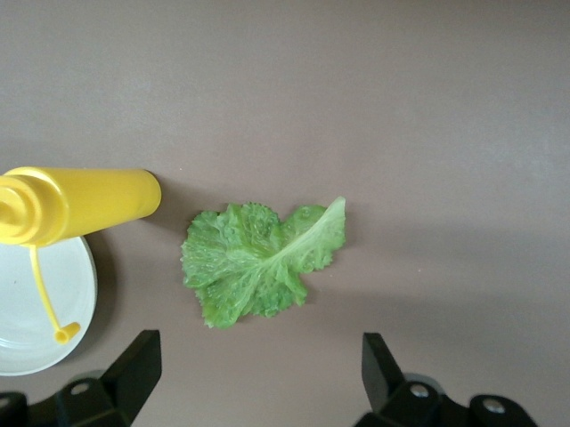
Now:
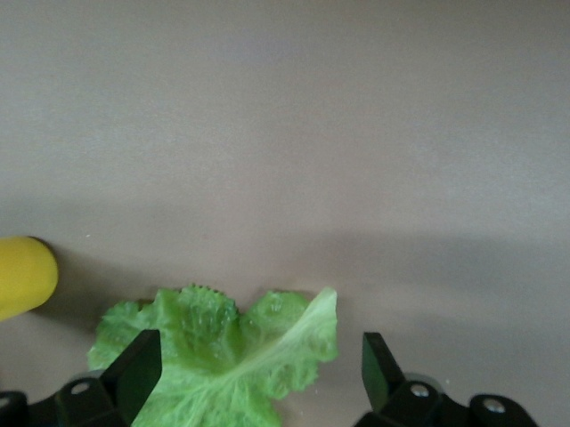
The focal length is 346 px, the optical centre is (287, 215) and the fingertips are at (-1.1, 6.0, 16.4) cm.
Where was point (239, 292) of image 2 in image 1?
[280, 207]
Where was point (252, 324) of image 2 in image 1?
[290, 227]
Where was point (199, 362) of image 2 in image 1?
[255, 250]
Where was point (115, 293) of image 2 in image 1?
[198, 207]
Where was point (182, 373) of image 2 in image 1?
[244, 255]
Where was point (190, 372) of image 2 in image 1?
[249, 255]
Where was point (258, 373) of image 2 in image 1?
[294, 256]
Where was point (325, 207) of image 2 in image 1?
[339, 150]
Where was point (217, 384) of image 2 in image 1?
[267, 263]
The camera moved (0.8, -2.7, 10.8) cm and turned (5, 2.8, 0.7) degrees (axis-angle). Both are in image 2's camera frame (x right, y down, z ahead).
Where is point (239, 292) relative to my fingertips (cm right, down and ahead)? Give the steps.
Same point in image 1: (280, 207)
Lens distortion: small
Without the rotation = (280, 207) rotated by (-5, -2.8, -0.7) degrees = (263, 237)
Parallax in y = 237 − 292 = -55 px
Pixels from centre = 237 − 215 = 22 px
Depth = (focal length × move down − pixels from centre × move ahead) ÷ parallax = (346 × (-2.7) − 22 × 10.8) ÷ (-55) = (-934.2 − 237.6) ÷ (-55) = -1171.8 ÷ (-55) = 21.3 cm
Right of the camera = (x − centre x) × depth ÷ focal length = (239 − 287) × 21.3 ÷ 346 = -3.0 cm
Down from the camera = (y − centre y) × depth ÷ focal length = (292 − 215) × 21.3 ÷ 346 = 4.7 cm
From the fingertips = (right, down, depth) − fingertips = (-3.0, 4.7, 21.3) − (-1.1, 6.0, 16.4) = (-1.9, -1.3, 4.9) cm
If I closed now, would that point be between the fingertips? no
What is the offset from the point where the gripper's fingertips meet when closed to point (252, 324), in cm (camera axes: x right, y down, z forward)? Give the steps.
Same point in image 1: (290, 227)
Lens distortion: small
Without the rotation = (290, 227) rotated by (-5, -2.8, -0.7) degrees = (273, 257)
Parallax in y = 257 − 324 = -67 px
Pixels from centre = 257 − 215 = 42 px
Depth = (focal length × move down − pixels from centre × move ahead) ÷ parallax = (346 × (-2.7) − 42 × 10.8) ÷ (-67) = (-934.2 − 453.6) ÷ (-67) = -1387.8 ÷ (-67) = 20.7 cm
Right of the camera = (x − centre x) × depth ÷ focal length = (252 − 287) × 20.7 ÷ 346 = -2.1 cm
Down from the camera = (y − centre y) × depth ÷ focal length = (324 − 215) × 20.7 ÷ 346 = 6.5 cm
From the fingertips = (right, down, depth) − fingertips = (-2.1, 6.5, 20.7) − (-1.1, 6.0, 16.4) = (-1.0, 0.5, 4.3) cm
If I closed now, would that point be between the fingertips? no
